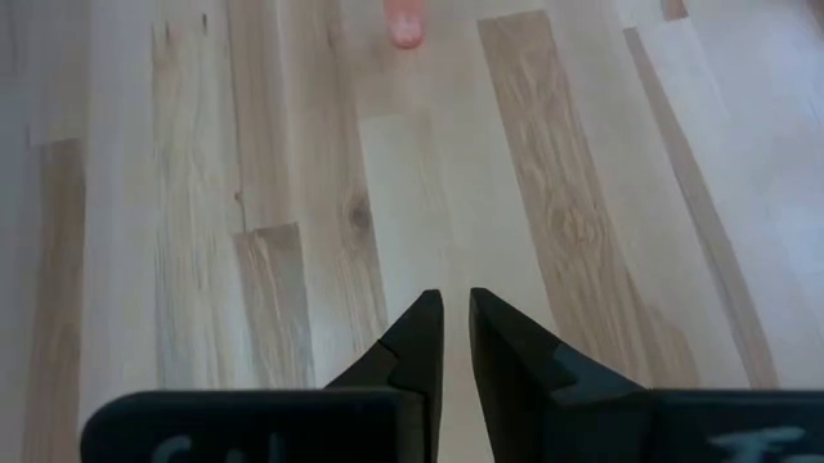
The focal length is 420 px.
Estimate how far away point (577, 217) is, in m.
0.239
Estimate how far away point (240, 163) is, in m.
0.258
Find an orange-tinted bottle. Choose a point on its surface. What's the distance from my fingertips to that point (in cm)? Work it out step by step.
Where the fingertips would meet: pixel (454, 309), depth ≈ 11.0 cm
Orange-tinted bottle: pixel (407, 31), depth ≈ 27.5 cm
Forward = object depth − fingertip depth = 27.5 − 11.0 = 16.5 cm
Right of the fingertips ≈ -1.6 cm
Down from the fingertips ≈ -15.5 cm
Straight-line distance = √(forward² + right² + down²) = √(16.5² + (-1.6)² + (-15.5)²) = 22.7 cm
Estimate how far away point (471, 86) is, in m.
0.263
